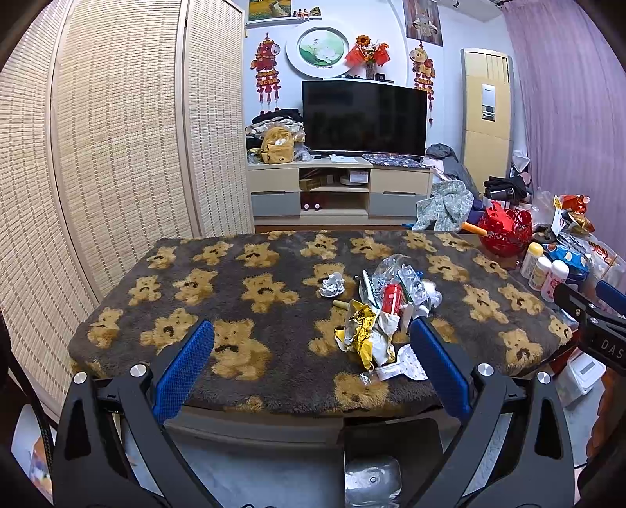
what is distance of the surface at (346, 431) to the camera
Report lengths in cm. Leave out the unit.
37
Can you measure the surface at (327, 322) to the surface at (346, 431)? Report lengths in cm. Leave out the unit.
23
The surface at (294, 437) is how far from the camera? Report lengths in cm. Leave out the unit.
43
How much distance lies between the surface at (481, 157) and the surface at (366, 238), point to point? Report lengths in cm. Leave out the unit.
174
What's the depth to the surface at (327, 322)? Report lengths in cm. Leave out the unit.
42
